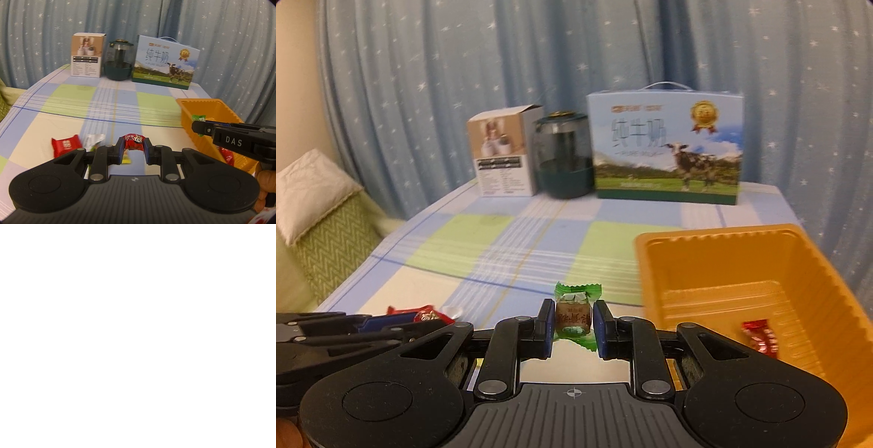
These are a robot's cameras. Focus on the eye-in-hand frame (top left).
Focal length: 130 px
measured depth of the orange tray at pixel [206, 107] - 380 mm
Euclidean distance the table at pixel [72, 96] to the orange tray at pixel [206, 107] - 442 mm
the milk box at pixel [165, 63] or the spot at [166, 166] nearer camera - the spot at [166, 166]
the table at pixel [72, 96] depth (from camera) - 389 mm
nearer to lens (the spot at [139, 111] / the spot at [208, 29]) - the spot at [139, 111]
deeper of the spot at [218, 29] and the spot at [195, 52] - the spot at [218, 29]
